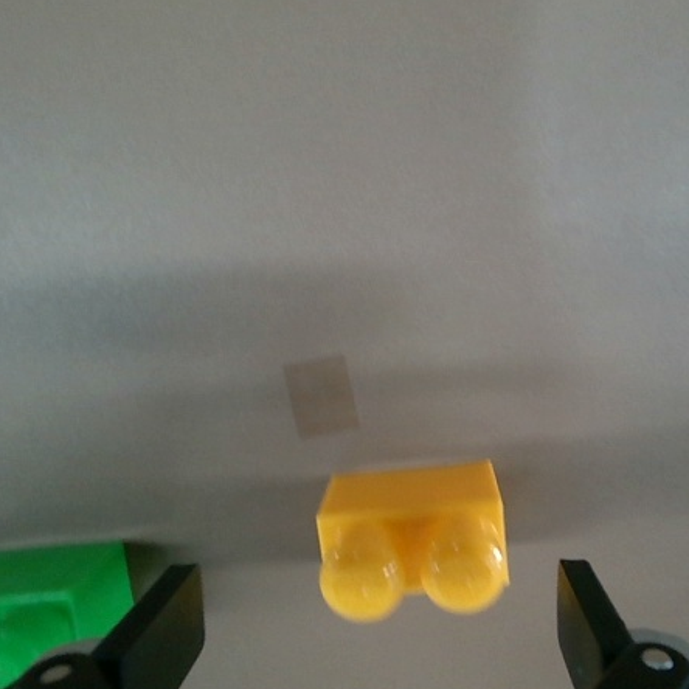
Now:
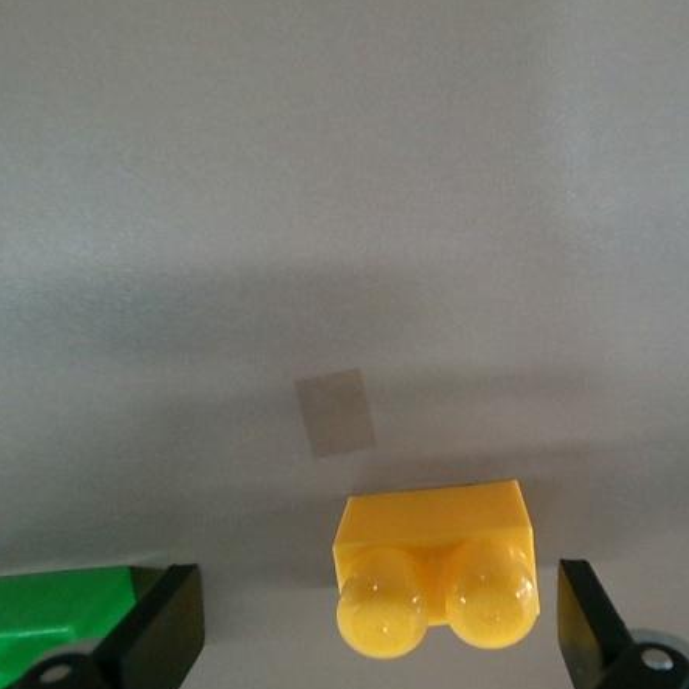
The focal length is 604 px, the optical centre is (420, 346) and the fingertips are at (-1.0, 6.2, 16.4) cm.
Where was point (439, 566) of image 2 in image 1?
[415, 537]
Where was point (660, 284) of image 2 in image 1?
[626, 280]
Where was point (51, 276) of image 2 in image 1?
[53, 264]
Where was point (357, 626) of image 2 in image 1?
[339, 591]
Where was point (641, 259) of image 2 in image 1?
[608, 256]
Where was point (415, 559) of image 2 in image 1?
[393, 531]
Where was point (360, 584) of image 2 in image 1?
[342, 553]
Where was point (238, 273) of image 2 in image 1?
[230, 263]
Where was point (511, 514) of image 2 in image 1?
[483, 489]
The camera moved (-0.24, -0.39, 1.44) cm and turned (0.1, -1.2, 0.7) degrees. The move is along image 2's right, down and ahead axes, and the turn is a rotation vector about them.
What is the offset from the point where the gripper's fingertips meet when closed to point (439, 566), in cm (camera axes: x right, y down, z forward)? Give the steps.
In image 1: (415, 537)
Lens distortion: small
With the camera's turn undone = (415, 537) rotated by (-0.1, 1.2, -0.7) degrees = (430, 538)
Parallax in y = 538 - 566 = -28 px
Pixels from centre = 538 - 346 = 192 px
Depth = (focal length * move down - pixels from centre * move ahead) / parallax = (604 * (-0.39) - 192 * 1.44) / (-28) = (-235.56 - 276.48) / (-28) = -512.04 / (-28) = 18.3 cm
Right of the camera = (x - centre x) * depth / focal length = (439 - 420) * 18.3 / 604 = 0.6 cm
Down from the camera = (y - centre y) * depth / focal length = (566 - 346) * 18.3 / 604 = 6.7 cm
Offset = (right, down, depth) - fingertips = (0.6, 6.7, 18.3) - (-1.0, 6.2, 16.4) = (1.6, 0.5, 1.9) cm
Between the fingers? no
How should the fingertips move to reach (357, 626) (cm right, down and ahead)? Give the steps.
In image 1: (339, 591)
Lens distortion: small
With the camera's turn undone = (339, 591) rotated by (-0.1, 1.2, -0.7) degrees = (355, 592)
Parallax in y = 592 - 626 = -34 px
Pixels from centre = 592 - 346 = 246 px
Depth = (focal length * move down - pixels from centre * move ahead) / parallax = (604 * (-0.39) - 246 * 1.44) / (-34) = (-235.56 - 354.24) / (-34) = -589.8 / (-34) = 17.3 cm
Right of the camera = (x - centre x) * depth / focal length = (357 - 420) * 17.3 / 604 = -1.8 cm
Down from the camera = (y - centre y) * depth / focal length = (626 - 346) * 17.3 / 604 = 8.0 cm
Offset = (right, down, depth) - fingertips = (-1.8, 8.0, 17.3) - (-1.0, 6.2, 16.4) = (-0.8, 1.8, 0.9) cm
Between the fingers? no
